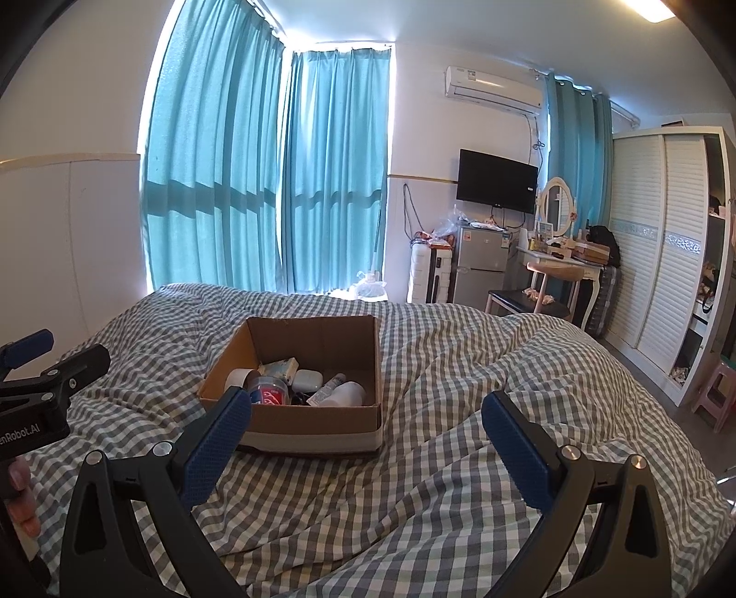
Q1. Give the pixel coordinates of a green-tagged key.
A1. I can't spot any green-tagged key.

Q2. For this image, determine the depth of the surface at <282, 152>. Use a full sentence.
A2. From where the picture was taken, the surface at <282, 152> is about 2110 millimetres away.

